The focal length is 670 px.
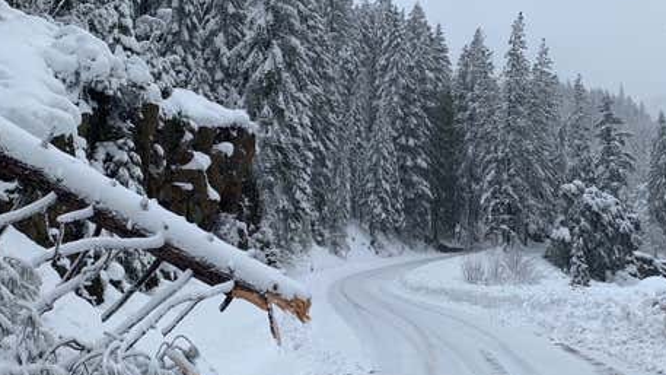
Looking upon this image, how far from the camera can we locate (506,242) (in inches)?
1899

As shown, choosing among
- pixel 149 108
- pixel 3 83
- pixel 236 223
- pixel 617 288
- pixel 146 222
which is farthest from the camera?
pixel 236 223

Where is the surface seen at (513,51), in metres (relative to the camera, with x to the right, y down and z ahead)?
(14.43, -10.82, 52.32)

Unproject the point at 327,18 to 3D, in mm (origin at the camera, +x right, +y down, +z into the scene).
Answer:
(-386, -11515, 45108)

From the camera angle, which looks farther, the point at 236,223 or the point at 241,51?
the point at 241,51

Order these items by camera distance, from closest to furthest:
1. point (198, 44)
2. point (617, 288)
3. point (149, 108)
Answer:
point (149, 108)
point (617, 288)
point (198, 44)

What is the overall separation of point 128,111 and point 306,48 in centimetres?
1980

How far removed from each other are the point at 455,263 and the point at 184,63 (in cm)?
1919

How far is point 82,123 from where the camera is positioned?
476 inches

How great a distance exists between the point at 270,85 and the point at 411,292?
10.2m

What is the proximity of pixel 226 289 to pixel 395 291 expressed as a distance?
71.4 ft

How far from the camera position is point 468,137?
56.6 m

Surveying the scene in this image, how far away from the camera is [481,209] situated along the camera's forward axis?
2246 inches

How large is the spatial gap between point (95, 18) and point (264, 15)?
41.7ft

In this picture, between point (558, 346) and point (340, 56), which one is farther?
point (340, 56)

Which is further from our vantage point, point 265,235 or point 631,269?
point 631,269

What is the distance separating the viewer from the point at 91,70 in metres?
12.2

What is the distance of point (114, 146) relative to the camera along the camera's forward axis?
12979 mm

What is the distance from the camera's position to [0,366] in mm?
4252

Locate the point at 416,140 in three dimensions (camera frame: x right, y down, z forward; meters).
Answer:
(6.57, -3.69, 52.22)

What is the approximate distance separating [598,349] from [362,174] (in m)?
40.6

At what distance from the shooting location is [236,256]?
4.68 meters

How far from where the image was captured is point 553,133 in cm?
6493
